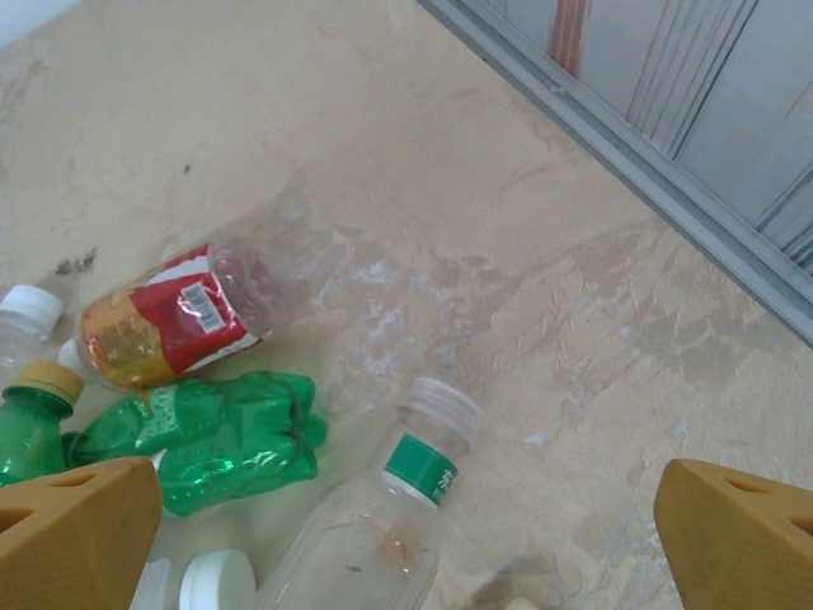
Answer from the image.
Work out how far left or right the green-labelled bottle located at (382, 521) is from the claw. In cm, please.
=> left 1.0cm
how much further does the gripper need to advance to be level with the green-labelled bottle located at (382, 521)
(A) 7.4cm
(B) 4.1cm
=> (A)
